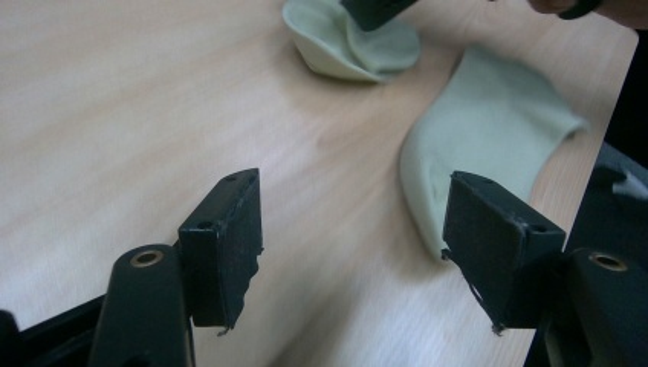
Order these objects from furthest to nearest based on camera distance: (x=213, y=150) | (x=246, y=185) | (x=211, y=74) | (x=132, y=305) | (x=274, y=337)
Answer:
1. (x=211, y=74)
2. (x=213, y=150)
3. (x=274, y=337)
4. (x=246, y=185)
5. (x=132, y=305)

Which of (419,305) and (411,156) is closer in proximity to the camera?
(419,305)

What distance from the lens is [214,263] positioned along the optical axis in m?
0.068

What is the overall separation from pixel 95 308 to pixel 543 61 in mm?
340

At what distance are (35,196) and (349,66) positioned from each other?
15.6cm

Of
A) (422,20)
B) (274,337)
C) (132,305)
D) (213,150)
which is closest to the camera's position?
(132,305)

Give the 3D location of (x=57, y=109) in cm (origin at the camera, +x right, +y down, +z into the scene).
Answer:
(-11.5, -3.2, 14.2)

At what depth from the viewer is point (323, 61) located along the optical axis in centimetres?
19.0

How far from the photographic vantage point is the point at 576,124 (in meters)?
0.203

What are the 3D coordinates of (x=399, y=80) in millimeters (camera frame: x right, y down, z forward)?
(48, -66, 213)

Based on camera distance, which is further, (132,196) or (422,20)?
(422,20)

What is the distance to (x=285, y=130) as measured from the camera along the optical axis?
16.6 cm

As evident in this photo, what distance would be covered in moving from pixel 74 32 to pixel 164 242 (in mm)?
128

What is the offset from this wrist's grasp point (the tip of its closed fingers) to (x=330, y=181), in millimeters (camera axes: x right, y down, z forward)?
(-6, -9, 43)

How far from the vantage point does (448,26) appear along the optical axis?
26.9 cm

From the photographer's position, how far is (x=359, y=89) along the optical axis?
0.198 meters

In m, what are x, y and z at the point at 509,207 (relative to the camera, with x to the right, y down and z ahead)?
(0.043, 0.005, 0.077)

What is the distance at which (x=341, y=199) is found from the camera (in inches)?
5.98

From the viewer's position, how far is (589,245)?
0.194 meters

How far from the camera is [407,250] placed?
0.479ft

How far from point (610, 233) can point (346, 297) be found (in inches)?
7.30

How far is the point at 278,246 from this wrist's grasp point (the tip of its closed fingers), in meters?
0.038

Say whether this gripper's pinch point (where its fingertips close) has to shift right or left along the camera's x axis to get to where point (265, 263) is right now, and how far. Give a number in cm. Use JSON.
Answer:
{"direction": "left", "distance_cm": 3.2}

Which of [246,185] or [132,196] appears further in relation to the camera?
[132,196]

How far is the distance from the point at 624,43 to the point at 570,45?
0.315ft

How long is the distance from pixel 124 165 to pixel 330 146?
0.092 m

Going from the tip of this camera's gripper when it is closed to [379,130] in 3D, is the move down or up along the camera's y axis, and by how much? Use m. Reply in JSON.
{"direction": "up", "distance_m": 0.037}
